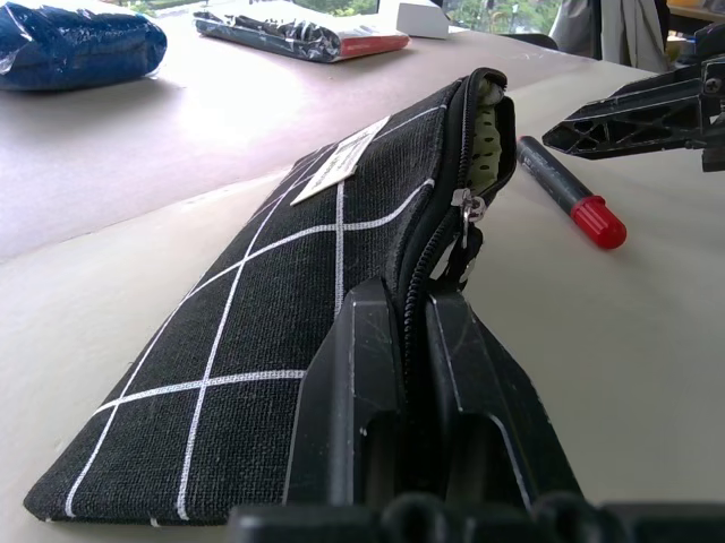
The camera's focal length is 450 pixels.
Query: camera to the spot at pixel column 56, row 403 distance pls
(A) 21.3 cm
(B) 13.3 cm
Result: (B)
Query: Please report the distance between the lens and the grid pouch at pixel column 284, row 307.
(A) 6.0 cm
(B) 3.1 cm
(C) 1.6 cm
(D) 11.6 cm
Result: (D)
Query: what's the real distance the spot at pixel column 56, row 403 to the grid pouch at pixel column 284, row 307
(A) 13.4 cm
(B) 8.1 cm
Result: (B)
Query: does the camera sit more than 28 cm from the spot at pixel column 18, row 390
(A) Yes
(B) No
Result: (B)
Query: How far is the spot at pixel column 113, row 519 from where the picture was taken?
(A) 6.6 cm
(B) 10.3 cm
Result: (B)
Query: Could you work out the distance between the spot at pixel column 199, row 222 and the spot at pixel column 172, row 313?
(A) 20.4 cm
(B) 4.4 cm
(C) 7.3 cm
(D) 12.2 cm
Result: (C)
